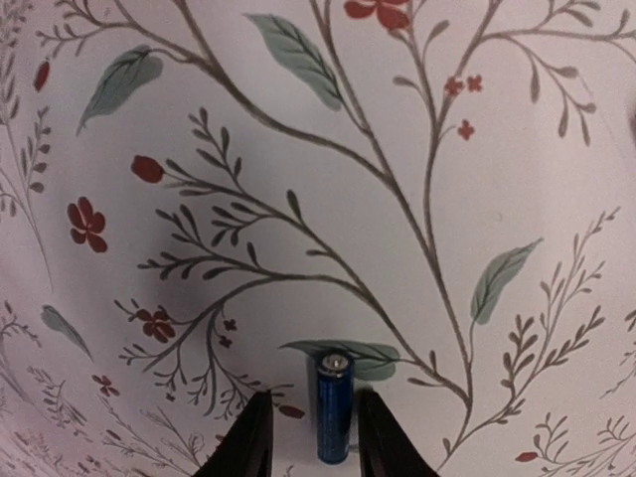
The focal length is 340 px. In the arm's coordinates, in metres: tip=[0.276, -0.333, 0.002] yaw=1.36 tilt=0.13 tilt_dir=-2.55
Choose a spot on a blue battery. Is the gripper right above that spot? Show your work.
Blue battery: pixel (334, 365)
Spot straight below the gripper: (316, 409)
Error right in the picture ≈ 0.005 m
Error up in the picture ≈ 0.019 m
Picture right, in the arm's axes = (cos(yaw), sin(yaw)) = (cos(1.36), sin(1.36)) = (0.209, 0.978)
Picture up, in the arm's axes = (-sin(yaw), cos(yaw)) = (-0.978, 0.209)
Move = error right · picture right + error up · picture up = 0.005 · (0.209, 0.978) + 0.019 · (-0.978, 0.209) = (-0.018, 0.009) m
New position = tip + move = (0.276, -0.333) + (-0.018, 0.009) = (0.258, -0.324) m
Length of the move = √((-0.018)² + 0.009²) = 0.02012 m
Lined up (within 0.02 m)? 0.02012 ≥ 0.02, so no
